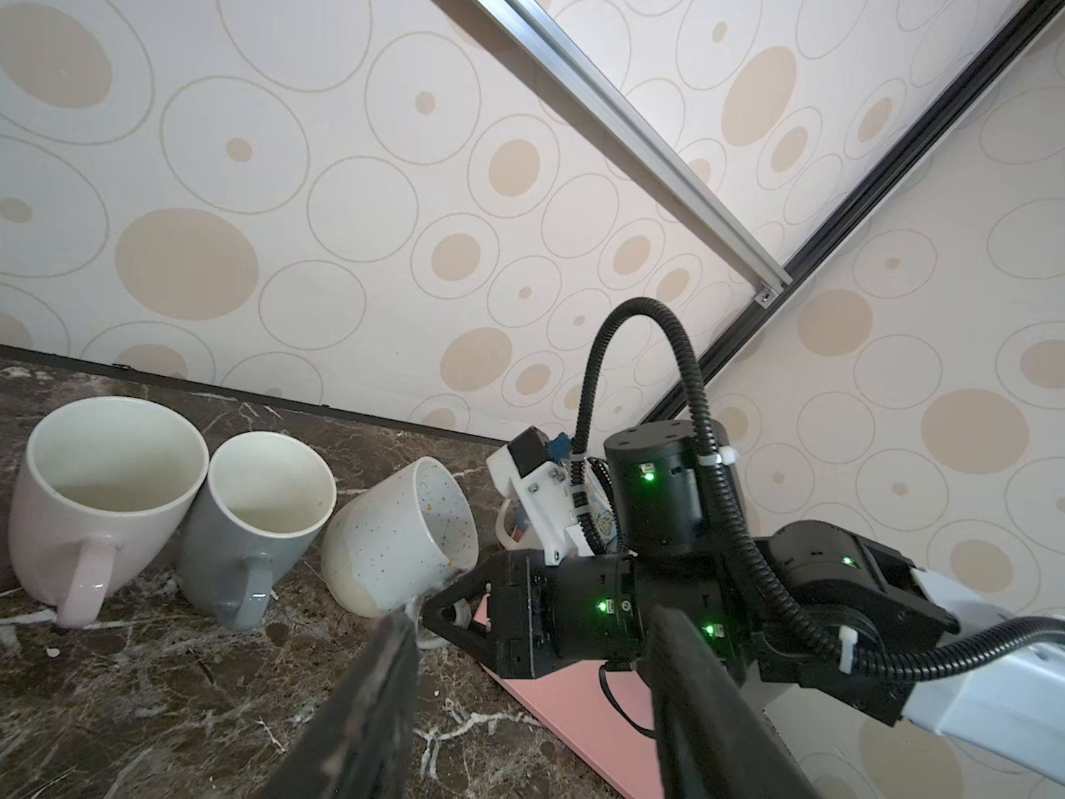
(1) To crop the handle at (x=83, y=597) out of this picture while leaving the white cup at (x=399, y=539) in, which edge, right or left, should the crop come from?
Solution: left
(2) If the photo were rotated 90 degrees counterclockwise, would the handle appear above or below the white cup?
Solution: below
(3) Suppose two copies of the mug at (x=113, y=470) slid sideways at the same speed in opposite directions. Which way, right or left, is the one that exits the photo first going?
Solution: left
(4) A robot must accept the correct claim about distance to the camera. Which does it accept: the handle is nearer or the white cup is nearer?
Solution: the handle is nearer
